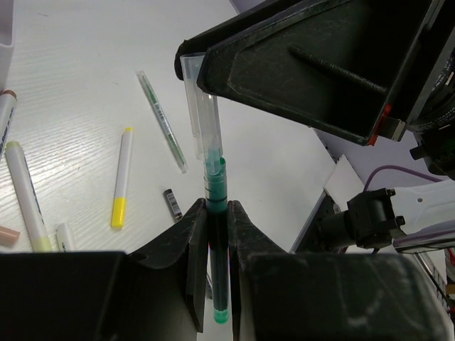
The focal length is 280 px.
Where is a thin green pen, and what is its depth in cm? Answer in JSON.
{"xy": [143, 78], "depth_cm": 39.0}
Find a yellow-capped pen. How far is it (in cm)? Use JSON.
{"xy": [119, 209], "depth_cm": 29.3}
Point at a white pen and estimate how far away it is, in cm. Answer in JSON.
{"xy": [15, 154], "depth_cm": 25.1}
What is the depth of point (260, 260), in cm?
3.4
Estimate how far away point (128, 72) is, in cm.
37.8
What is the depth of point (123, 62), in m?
0.378
